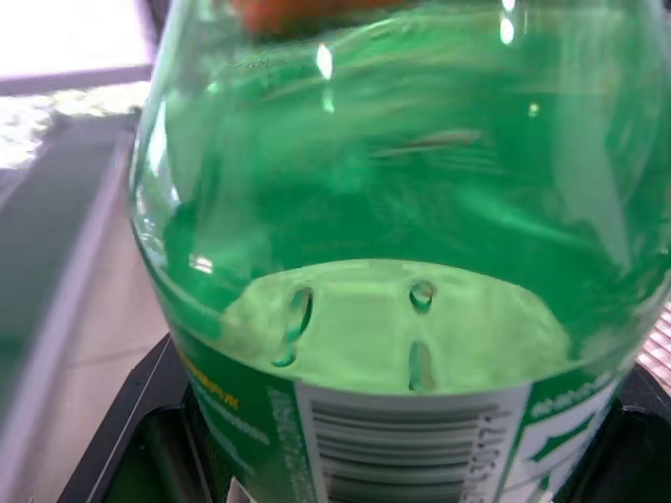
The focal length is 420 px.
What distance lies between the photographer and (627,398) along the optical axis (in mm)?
61

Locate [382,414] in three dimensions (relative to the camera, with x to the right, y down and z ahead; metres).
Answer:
(0.006, 0.021, 0.053)

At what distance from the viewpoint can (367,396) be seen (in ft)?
0.168

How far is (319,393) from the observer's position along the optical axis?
5.2 centimetres

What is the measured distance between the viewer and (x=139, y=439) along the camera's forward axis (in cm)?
6.0

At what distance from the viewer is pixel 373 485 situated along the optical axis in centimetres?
6.1

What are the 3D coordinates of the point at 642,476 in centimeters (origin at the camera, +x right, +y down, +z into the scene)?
(4.4, 3.2, 5.9)

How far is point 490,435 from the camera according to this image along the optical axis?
56 mm

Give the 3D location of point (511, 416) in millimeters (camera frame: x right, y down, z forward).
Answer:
(23, 21, 53)

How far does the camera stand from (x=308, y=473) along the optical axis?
0.060 meters

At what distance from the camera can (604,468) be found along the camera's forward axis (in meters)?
0.063

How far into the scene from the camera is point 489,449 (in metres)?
0.060
